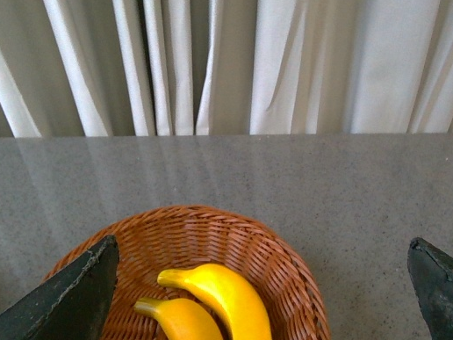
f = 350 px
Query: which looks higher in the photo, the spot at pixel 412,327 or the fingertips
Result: the fingertips
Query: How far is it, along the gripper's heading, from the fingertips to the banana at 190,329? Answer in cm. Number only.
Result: 10.0
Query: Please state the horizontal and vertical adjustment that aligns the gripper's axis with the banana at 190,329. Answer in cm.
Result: 4.3 to the left, 18.0 down
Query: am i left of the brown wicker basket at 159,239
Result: no
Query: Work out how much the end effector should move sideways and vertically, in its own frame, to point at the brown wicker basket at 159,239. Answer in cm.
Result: 8.8 to the left, 18.0 down
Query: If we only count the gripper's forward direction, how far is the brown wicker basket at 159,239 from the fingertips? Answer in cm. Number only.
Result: 20.5
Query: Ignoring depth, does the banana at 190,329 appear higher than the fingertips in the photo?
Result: no
